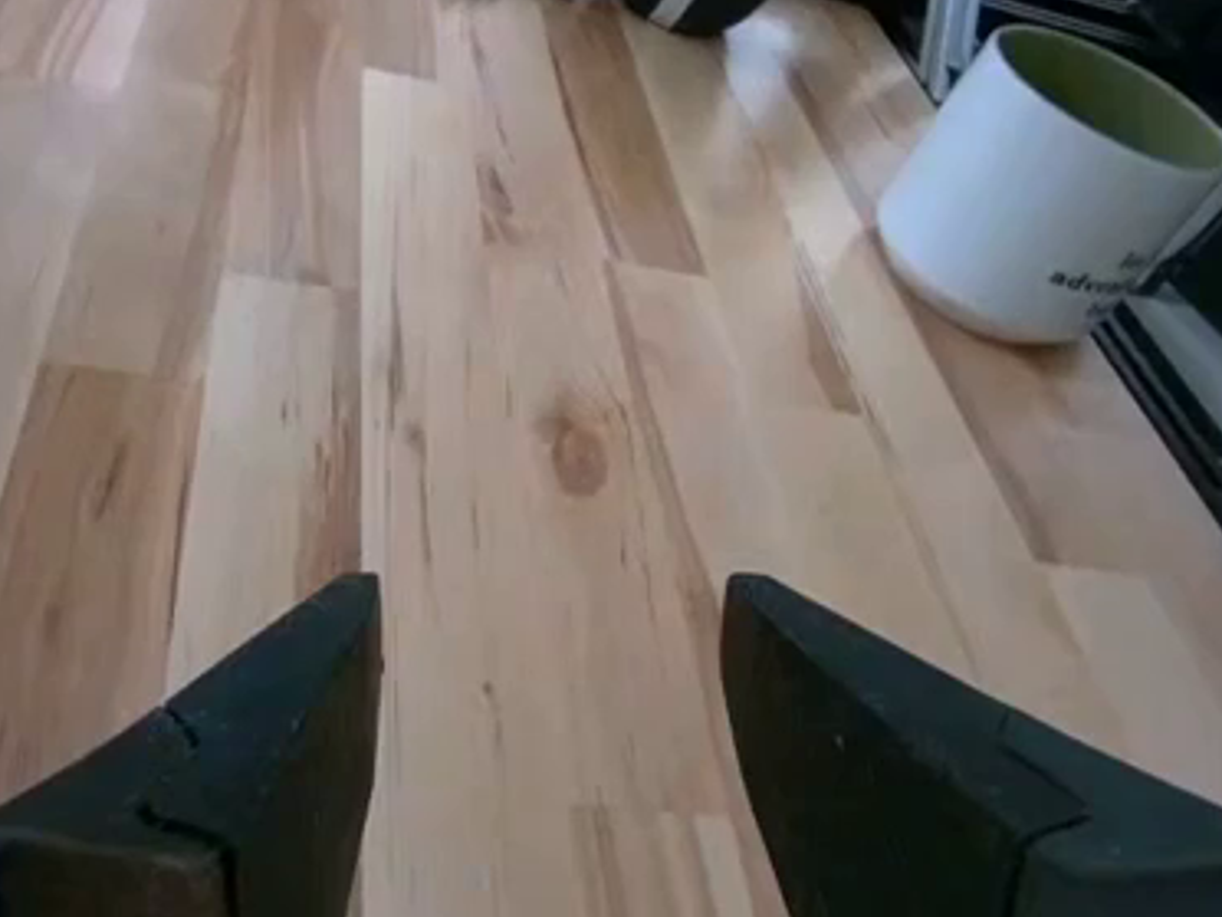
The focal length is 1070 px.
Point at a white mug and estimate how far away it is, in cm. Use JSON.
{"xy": [1072, 169], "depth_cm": 36.9}
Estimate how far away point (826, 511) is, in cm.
33.1
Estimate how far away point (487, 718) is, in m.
0.250
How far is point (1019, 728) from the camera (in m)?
0.072
